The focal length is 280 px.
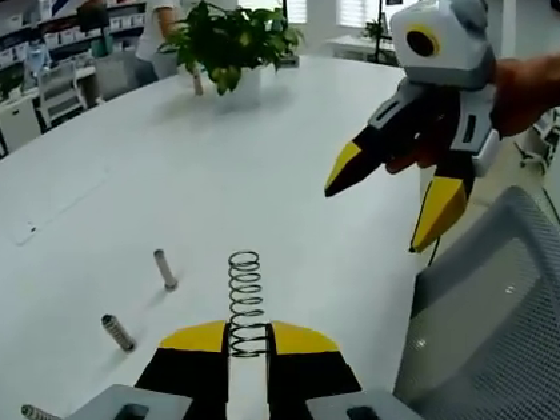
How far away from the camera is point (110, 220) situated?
1.301 feet

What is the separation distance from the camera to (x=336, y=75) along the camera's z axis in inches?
47.77

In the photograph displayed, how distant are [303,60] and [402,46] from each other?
160.3cm

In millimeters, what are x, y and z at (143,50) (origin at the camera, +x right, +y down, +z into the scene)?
(-761, -908, 1273)

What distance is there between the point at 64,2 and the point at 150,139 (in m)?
5.875

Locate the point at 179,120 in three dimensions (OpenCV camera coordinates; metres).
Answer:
(-0.285, -0.255, 0.739)

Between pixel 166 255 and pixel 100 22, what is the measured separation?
13.806 feet

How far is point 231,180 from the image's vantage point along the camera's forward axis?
0.488 m

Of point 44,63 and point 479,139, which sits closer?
point 479,139

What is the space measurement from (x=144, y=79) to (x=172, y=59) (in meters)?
0.225

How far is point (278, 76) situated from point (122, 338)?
119.2 cm

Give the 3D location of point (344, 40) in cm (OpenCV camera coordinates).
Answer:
(90.5, -220.1, 316.3)

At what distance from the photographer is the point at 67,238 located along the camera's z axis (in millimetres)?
359

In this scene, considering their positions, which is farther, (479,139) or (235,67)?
(235,67)

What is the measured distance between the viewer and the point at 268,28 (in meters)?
0.641

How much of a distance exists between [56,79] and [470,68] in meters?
3.154

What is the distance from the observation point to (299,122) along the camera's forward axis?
709mm

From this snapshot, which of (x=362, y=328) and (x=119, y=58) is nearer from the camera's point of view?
(x=362, y=328)

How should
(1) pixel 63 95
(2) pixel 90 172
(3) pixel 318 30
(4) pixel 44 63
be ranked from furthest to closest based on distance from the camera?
(3) pixel 318 30 → (4) pixel 44 63 → (1) pixel 63 95 → (2) pixel 90 172

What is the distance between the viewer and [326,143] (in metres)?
0.604

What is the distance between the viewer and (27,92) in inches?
77.26

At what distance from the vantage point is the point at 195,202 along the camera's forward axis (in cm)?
43.9

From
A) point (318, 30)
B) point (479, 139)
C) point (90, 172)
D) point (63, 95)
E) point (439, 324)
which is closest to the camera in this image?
point (479, 139)
